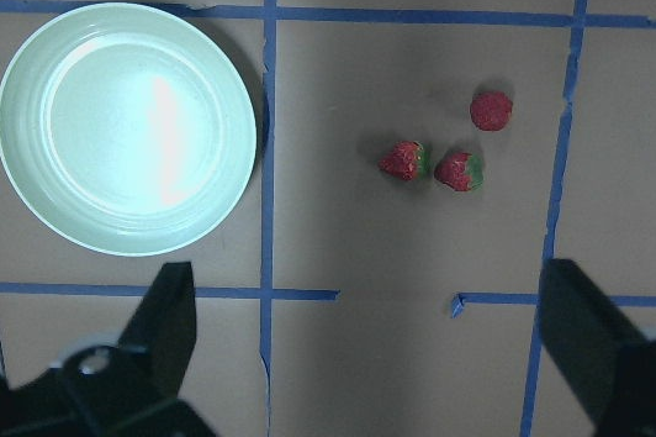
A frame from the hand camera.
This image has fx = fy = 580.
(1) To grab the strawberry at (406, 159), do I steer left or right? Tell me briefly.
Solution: Right!
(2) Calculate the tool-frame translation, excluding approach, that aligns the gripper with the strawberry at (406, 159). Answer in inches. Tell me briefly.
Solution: Go 1.7 inches to the right and 1.4 inches down.
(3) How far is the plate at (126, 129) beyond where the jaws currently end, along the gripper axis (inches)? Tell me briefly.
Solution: That'd be 11.5 inches.
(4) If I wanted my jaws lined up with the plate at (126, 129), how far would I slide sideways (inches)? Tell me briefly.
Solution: Looks like 6.8 inches to the left.
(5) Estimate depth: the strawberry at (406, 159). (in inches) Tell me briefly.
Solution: Roughly 17.2 inches.
